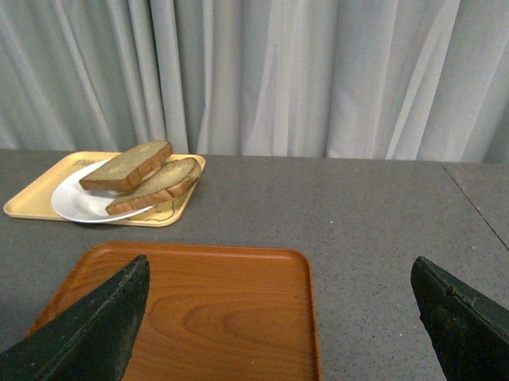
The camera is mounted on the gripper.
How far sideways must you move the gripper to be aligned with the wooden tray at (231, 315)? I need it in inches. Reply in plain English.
Measured left/right from the fingertips, the wooden tray at (231, 315) sits 1.4 inches left.
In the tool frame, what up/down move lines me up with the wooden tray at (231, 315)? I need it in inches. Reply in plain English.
In the gripper frame, the vertical correction needed to align with the wooden tray at (231, 315) is 9.0 inches down.
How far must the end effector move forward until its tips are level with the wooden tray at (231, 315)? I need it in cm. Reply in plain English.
The along-axis distance from the fingertips to the wooden tray at (231, 315) works out to 16.4 centimeters.
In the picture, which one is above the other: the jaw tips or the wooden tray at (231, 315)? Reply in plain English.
The jaw tips appear above the wooden tray at (231, 315) in the picture.
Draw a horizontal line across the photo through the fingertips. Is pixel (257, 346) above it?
No.
